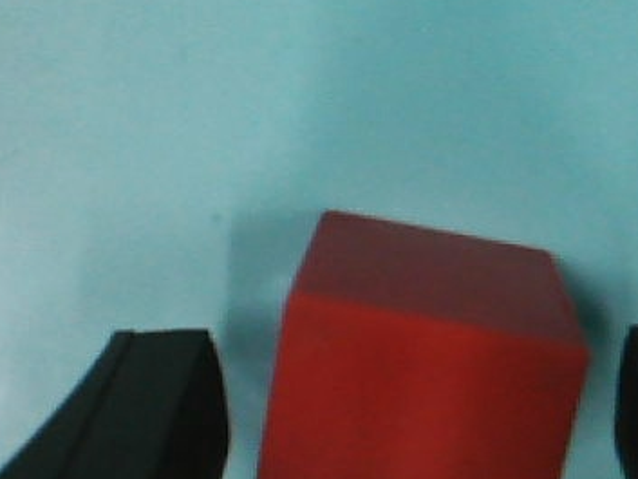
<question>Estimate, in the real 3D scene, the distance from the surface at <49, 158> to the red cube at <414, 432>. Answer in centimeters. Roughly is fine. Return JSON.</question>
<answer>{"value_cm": 8}</answer>
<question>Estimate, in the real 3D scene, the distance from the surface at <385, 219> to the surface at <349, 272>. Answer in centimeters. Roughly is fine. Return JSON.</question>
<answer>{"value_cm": 3}</answer>
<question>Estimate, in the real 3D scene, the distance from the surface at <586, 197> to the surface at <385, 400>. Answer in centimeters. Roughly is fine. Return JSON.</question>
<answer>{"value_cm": 6}</answer>
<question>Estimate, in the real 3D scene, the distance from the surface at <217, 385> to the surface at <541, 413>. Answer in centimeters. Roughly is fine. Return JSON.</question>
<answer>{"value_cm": 4}</answer>
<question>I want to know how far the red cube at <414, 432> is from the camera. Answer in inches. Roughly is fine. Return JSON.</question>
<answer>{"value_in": 5}</answer>
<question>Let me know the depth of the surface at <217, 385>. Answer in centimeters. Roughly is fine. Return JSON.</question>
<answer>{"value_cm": 13}</answer>
